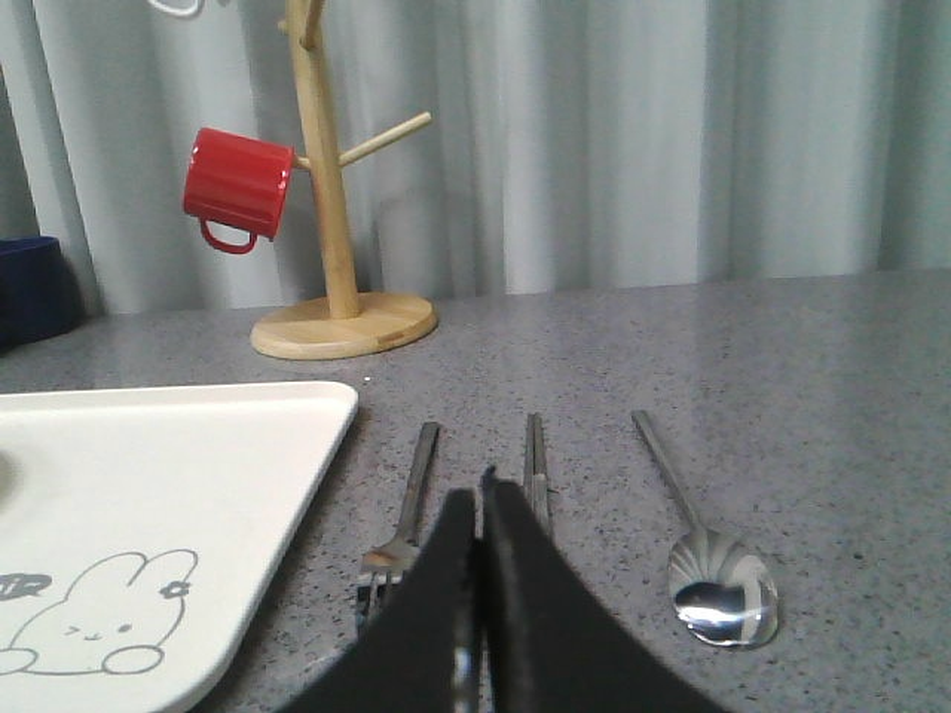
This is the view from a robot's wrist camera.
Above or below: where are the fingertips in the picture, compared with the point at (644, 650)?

above

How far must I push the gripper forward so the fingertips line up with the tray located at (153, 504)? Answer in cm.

20.4

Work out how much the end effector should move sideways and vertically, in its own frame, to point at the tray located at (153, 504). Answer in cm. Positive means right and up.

(-15.7, -12.7)

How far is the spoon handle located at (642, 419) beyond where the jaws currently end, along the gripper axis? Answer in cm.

26.4

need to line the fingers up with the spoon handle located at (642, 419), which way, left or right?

right

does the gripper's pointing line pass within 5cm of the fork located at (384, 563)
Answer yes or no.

no

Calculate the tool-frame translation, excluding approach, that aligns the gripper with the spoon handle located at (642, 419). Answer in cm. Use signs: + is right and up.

(8.9, -11.2)

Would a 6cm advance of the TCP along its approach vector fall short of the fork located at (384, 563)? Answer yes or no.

yes

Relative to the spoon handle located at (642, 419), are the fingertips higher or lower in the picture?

lower

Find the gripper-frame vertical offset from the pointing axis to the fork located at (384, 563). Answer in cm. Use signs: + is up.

-10.2

